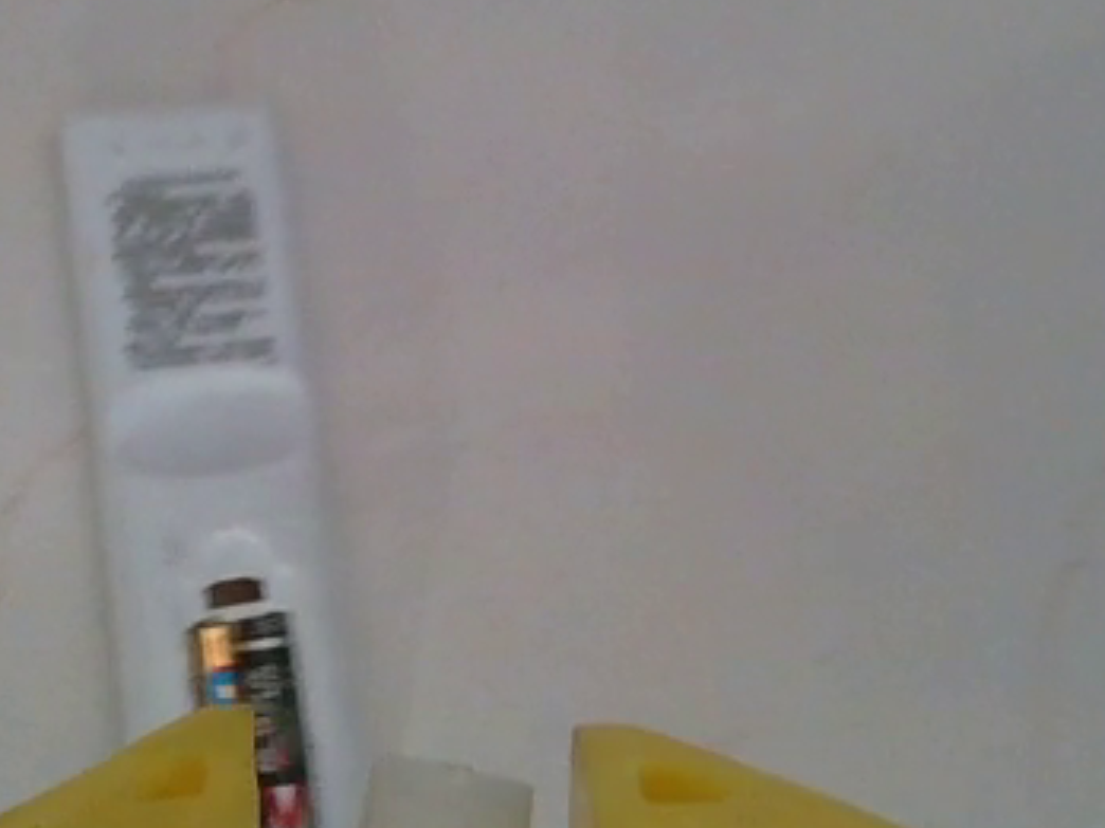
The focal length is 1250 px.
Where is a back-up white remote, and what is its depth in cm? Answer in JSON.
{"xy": [179, 233], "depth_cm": 27.1}
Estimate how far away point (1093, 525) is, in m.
0.35
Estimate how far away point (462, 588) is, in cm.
29.2
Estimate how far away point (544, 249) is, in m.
0.32
